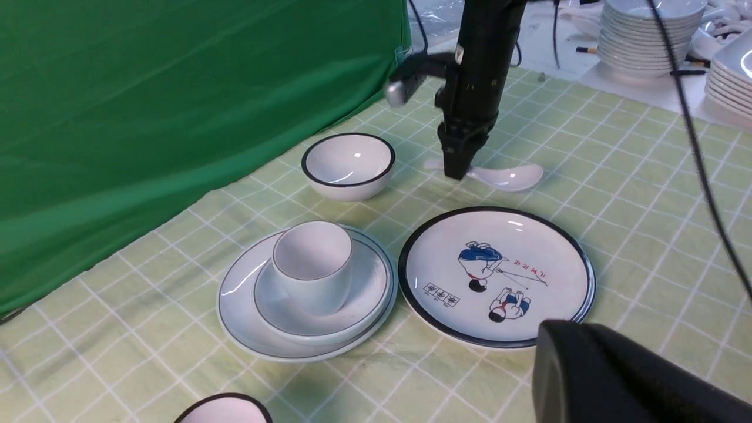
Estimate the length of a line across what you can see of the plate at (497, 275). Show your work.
True size ≈ 18.9 cm
Edges: (399, 261), (594, 294)
Apparent size = √((594 − 399)² + (294 − 261)²) = 198 px
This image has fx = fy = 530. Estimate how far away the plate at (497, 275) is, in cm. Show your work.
Distance = focal length × true size ÷ apparent size = 530 × 18.9 ÷ 198 = 50.6 cm
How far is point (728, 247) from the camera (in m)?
0.561
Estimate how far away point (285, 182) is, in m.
0.696
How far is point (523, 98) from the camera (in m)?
0.822
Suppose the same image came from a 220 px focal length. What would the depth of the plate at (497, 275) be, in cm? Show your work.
Distance = focal length × true size ÷ apparent size = 220 × 18.9 ÷ 198 = 21.0 cm
